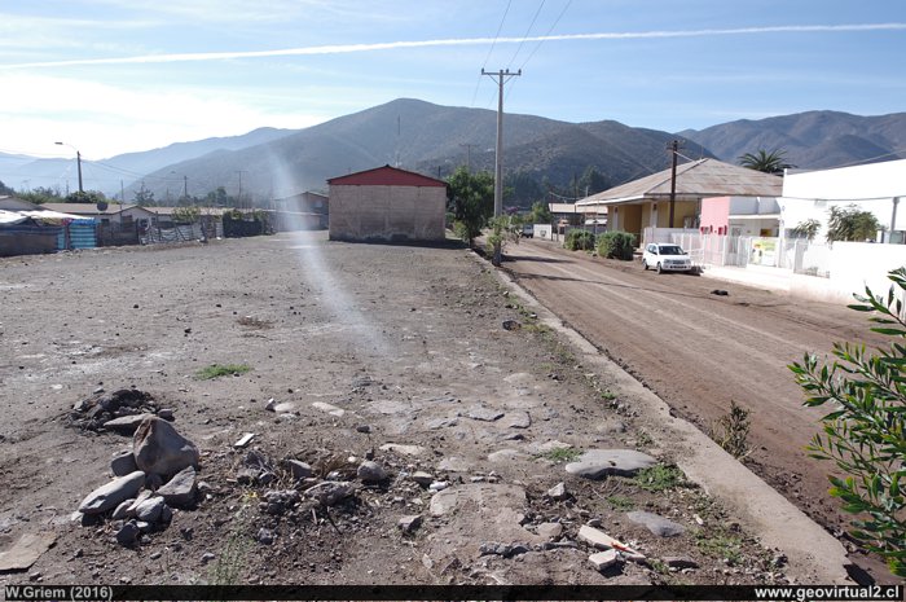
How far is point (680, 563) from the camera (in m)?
2.935
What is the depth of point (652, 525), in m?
3.297
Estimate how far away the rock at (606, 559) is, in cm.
315.3
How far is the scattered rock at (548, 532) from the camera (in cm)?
344.5
